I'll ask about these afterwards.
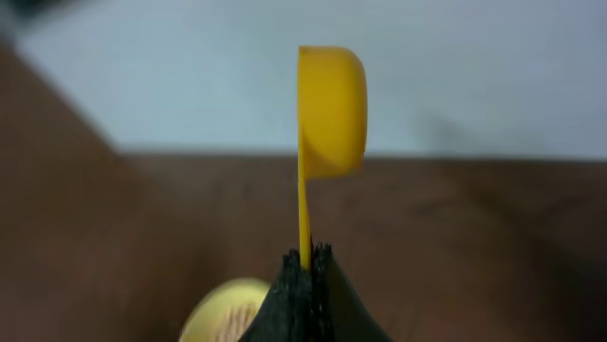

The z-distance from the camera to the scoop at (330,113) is 4.7 inches.
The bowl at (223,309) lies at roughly 13.3 inches from the camera.
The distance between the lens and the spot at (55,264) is 24.6 inches.
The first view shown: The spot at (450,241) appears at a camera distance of 14.4 inches.
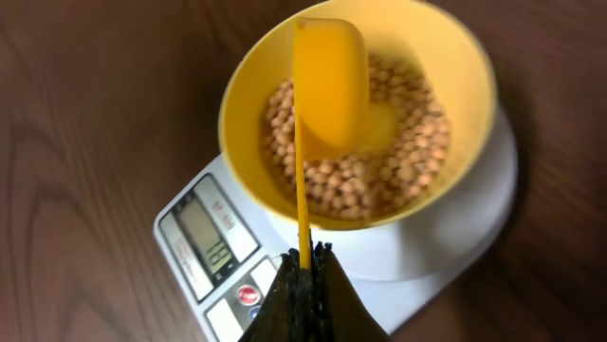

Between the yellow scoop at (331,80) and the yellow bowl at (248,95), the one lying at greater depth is the yellow bowl.
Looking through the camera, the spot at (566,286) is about 6.2 inches away.
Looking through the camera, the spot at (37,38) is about 14.9 inches away.
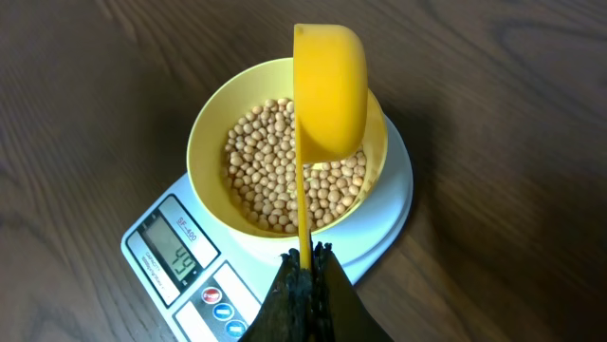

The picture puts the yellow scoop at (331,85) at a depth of 5.4 inches.
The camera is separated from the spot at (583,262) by 8.1 inches.
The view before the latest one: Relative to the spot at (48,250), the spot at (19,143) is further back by 2.3 inches.
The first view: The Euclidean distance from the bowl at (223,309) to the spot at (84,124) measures 31.5 inches.
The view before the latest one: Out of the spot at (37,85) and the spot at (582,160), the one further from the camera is the spot at (37,85).
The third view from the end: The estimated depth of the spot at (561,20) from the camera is 11.4 inches.
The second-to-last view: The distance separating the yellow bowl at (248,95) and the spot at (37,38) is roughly 15.3 inches.
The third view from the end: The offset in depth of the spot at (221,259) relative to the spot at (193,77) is -4.1 inches.
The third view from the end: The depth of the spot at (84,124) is 34.2 inches.
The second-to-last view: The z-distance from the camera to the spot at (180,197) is 8.6 inches.
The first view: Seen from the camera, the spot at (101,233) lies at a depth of 25.4 inches.
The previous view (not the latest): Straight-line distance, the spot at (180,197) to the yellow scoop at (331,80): 5.8 inches.
